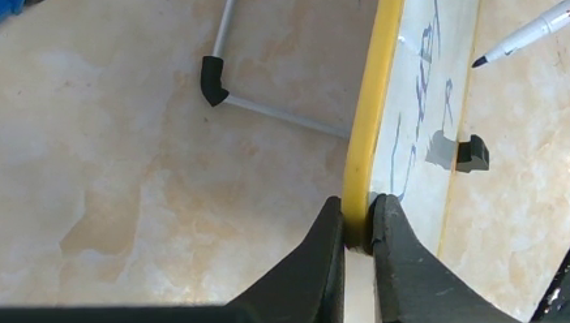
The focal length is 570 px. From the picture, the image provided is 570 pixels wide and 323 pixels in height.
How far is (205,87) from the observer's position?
293 millimetres

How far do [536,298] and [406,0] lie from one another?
303 millimetres

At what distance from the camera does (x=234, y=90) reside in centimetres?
30.5

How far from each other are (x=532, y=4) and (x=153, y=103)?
0.925ft

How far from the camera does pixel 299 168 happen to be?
12.36 inches

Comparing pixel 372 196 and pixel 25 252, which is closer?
pixel 372 196

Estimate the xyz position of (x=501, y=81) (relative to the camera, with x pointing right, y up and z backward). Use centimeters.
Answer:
(15.1, 5.6, -37.4)

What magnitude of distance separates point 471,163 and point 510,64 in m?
0.102

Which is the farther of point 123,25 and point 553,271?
point 553,271

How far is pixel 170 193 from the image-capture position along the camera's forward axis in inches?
11.37

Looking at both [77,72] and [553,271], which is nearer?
[77,72]

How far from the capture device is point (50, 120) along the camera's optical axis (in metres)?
0.273

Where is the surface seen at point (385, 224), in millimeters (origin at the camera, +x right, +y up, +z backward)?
(22, -14, -121)

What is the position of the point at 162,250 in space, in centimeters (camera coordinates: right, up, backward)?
(-5.8, -4.3, -28.5)

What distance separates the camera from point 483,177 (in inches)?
14.20

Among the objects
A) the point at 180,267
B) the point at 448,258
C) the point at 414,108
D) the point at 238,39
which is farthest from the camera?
the point at 448,258

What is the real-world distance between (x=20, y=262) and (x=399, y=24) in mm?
208

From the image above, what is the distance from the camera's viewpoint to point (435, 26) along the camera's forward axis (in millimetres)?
184

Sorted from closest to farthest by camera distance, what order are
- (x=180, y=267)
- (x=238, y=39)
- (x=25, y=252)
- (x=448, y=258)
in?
1. (x=25, y=252)
2. (x=180, y=267)
3. (x=238, y=39)
4. (x=448, y=258)

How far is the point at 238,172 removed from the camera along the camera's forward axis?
30.2 cm

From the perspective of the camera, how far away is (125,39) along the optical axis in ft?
0.945

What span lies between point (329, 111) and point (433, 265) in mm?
229

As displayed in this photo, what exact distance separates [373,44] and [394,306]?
0.072 metres
